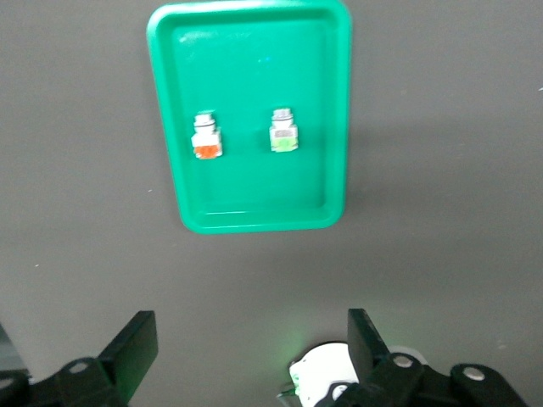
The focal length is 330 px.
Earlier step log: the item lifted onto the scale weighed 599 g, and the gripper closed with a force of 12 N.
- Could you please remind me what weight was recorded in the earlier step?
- 599 g
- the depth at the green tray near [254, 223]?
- About 546 millimetres.
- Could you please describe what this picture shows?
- Two small white bottle-like objects, one with an orange patch and one with a light green patch, sit in a green tray on a grey surface, with black gripper parts and a white object at the bottom edge.
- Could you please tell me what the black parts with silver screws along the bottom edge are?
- The robot's gripper fingers
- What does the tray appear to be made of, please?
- Plastic
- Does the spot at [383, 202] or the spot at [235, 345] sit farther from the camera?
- It's the spot at [235, 345].
